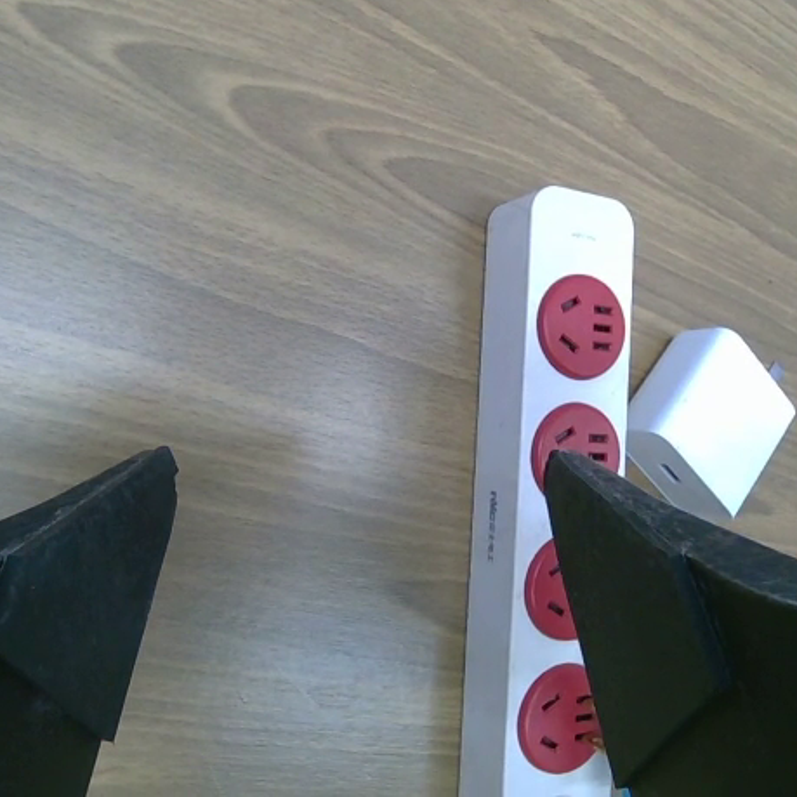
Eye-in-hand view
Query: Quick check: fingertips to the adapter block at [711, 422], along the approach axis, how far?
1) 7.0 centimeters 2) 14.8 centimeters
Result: 1
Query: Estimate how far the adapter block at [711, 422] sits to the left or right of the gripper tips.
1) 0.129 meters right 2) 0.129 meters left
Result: 1
